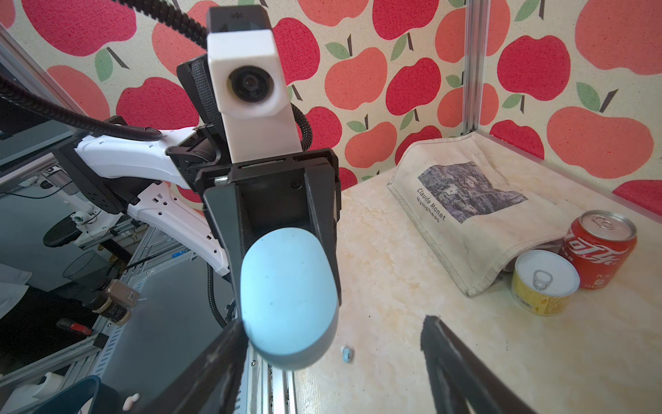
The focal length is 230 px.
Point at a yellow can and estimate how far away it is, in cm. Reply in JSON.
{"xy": [545, 276], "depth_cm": 35.2}
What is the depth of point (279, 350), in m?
0.079
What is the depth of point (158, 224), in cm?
37.7
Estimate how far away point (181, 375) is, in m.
0.067
